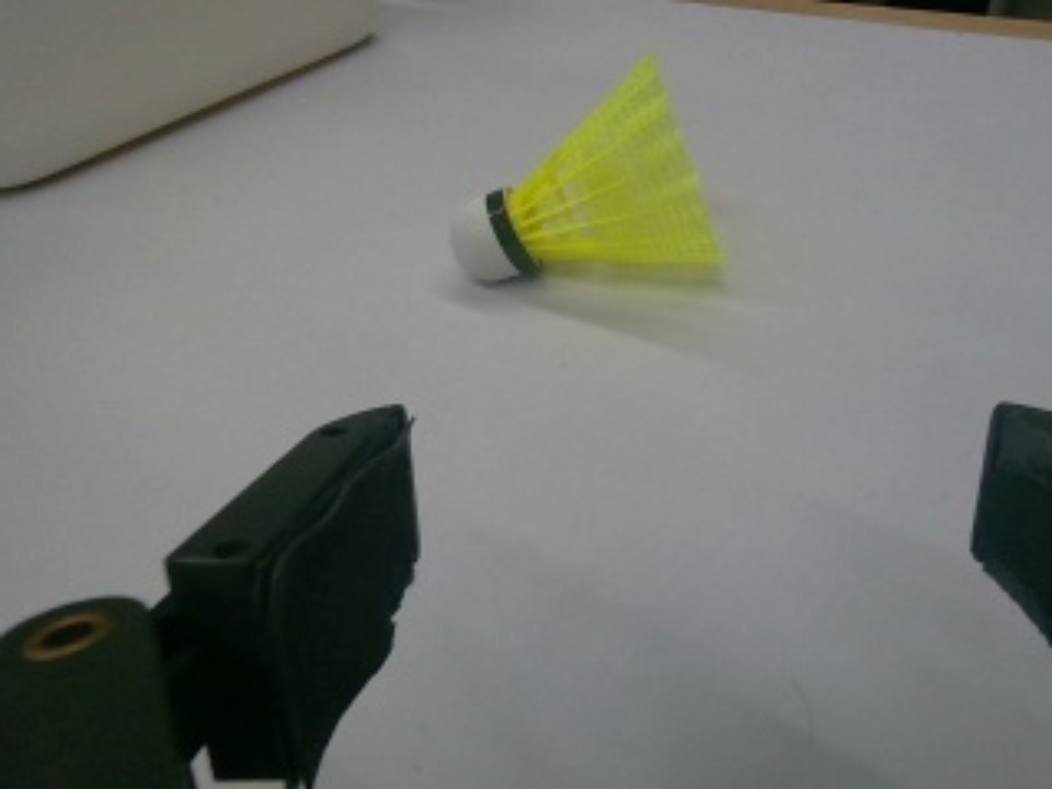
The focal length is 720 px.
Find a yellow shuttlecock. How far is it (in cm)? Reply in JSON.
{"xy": [606, 205], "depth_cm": 20.7}
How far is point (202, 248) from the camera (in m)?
0.261
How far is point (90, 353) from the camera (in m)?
0.218
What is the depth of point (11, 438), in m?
0.192
